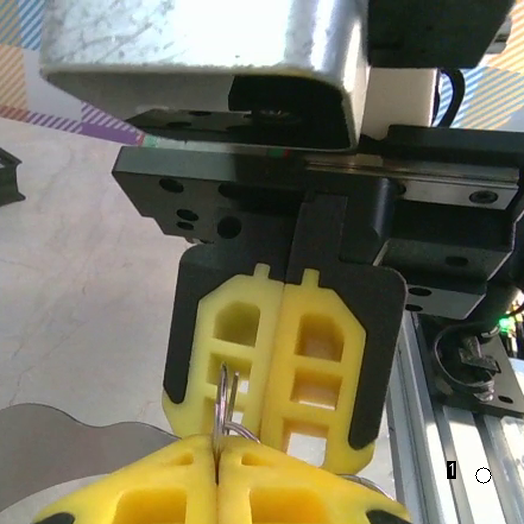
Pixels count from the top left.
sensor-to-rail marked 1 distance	11.7 inches
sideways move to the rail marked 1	right: 6.8 inches
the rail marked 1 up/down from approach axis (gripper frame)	down: 6.6 inches
